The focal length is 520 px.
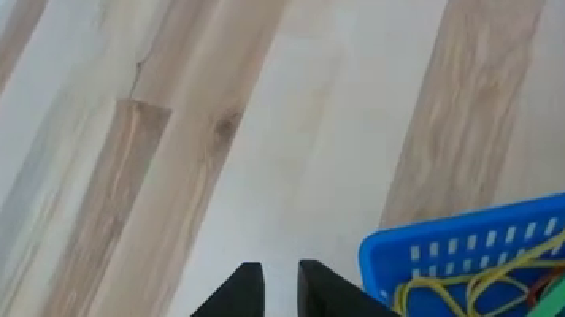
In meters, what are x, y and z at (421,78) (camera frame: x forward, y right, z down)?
(0.276, 0.071, -0.041)

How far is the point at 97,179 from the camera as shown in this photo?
0.294 meters

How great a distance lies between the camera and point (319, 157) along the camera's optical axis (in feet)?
0.890

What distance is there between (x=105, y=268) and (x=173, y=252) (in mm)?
41

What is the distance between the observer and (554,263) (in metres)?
0.211

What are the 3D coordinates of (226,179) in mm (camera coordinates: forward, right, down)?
(277, -31, 12)

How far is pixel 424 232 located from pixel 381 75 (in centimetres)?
11.6

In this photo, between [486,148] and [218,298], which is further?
[486,148]

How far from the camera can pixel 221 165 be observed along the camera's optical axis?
28.1 centimetres

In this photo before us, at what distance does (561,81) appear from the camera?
26.1 centimetres

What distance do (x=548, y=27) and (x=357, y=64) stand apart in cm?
9.4

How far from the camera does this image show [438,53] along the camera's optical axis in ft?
0.919

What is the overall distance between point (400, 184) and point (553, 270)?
0.244 ft

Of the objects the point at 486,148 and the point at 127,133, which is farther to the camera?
the point at 127,133

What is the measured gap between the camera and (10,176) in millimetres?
309

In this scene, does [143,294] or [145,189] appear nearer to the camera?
[143,294]

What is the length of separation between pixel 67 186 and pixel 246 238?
0.118m

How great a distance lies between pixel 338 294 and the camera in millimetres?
87

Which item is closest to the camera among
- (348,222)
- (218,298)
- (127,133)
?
(218,298)

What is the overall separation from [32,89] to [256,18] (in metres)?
0.155

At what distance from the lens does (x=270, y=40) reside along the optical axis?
30.6 centimetres

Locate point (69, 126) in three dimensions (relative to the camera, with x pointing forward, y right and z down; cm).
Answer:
(31.4, -13.4, -2.1)

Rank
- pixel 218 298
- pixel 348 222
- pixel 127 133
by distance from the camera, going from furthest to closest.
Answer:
pixel 127 133 > pixel 348 222 > pixel 218 298
